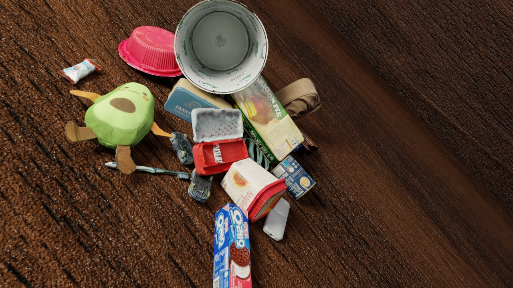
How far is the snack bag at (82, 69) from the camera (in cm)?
83.6
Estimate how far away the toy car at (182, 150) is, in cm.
87.5
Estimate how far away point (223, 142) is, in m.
0.880
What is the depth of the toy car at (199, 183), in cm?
83.4
